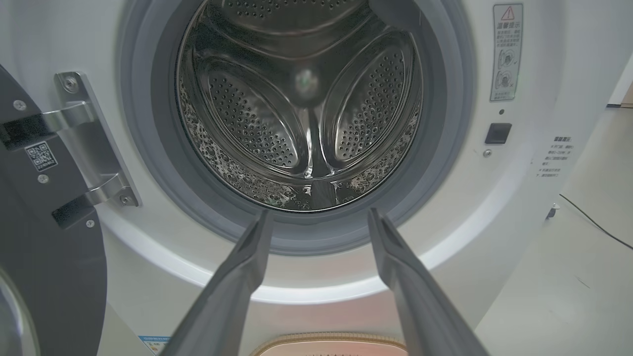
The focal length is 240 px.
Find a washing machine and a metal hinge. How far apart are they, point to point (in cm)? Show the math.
Washing machine: pixel (447, 125), depth ~ 23.5 cm
Metal hinge: pixel (75, 121), depth ~ 20.5 cm
Gap across the image ~ 34.2 cm
Depth gap = 23.5 - 20.5 = 3.0 cm
Straight-line distance = sqrt(gap across the image**2 + depth gap**2) = sqrt(34.2**2 + 3.0**2) = 34.3 cm
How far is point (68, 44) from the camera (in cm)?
18.7
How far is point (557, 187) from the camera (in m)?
0.249
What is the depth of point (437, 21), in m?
0.195
